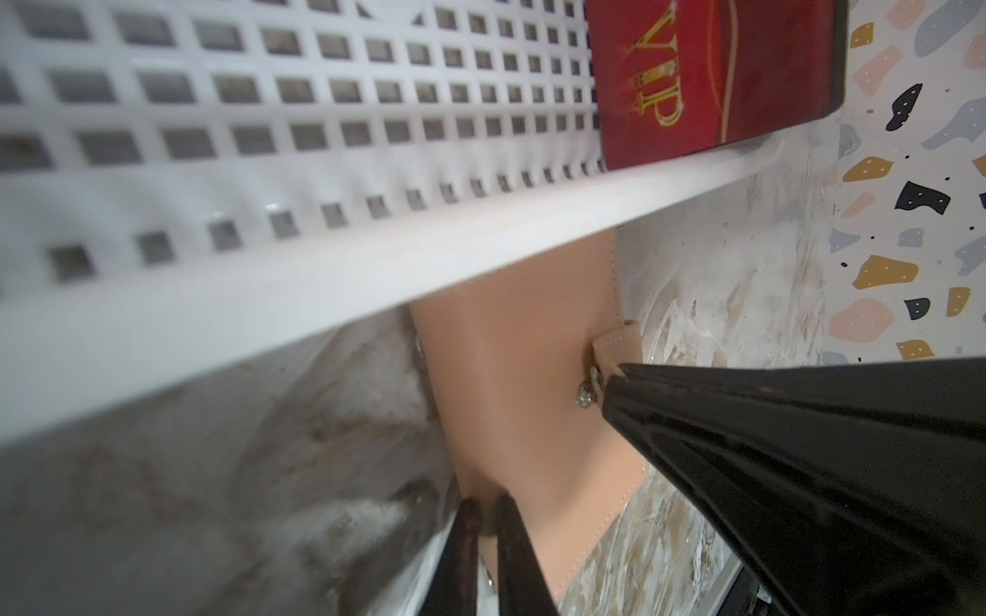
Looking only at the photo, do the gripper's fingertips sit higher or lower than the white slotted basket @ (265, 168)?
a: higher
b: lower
b
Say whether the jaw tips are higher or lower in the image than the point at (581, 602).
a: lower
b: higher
b
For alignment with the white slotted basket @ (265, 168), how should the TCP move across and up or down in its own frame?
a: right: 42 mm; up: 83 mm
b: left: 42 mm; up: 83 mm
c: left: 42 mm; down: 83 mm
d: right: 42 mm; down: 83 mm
b
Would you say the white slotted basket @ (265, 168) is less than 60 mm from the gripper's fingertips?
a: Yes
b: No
b
